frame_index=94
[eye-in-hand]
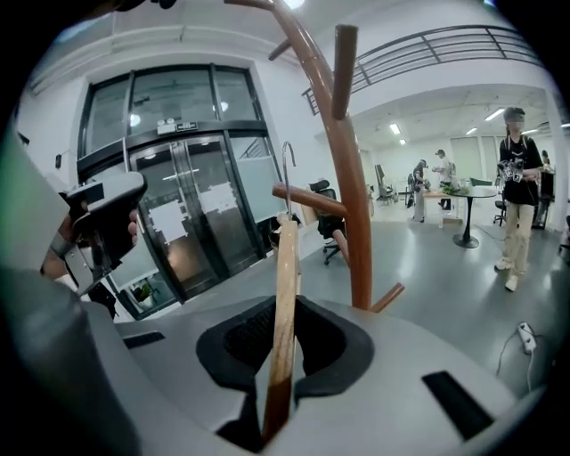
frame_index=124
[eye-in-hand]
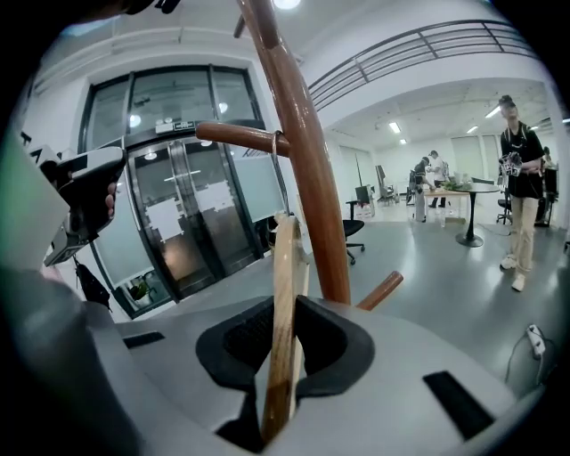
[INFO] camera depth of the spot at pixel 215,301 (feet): 5
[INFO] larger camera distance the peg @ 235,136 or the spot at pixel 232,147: spot at pixel 232,147
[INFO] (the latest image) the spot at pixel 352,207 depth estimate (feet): 6
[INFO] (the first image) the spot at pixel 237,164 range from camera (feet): 8
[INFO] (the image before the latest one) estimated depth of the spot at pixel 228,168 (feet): 7
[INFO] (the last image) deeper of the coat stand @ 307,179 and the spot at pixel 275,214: spot at pixel 275,214
